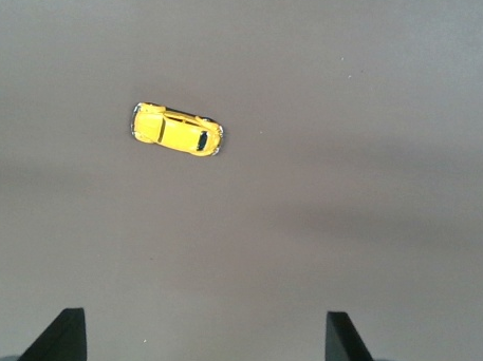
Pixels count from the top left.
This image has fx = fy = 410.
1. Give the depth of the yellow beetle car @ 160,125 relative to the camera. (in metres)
About 0.484 metres from the camera.
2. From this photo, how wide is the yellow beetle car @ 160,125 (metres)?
Just about 0.045 metres.
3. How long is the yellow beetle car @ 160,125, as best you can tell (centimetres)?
My estimate is 11.0 centimetres.
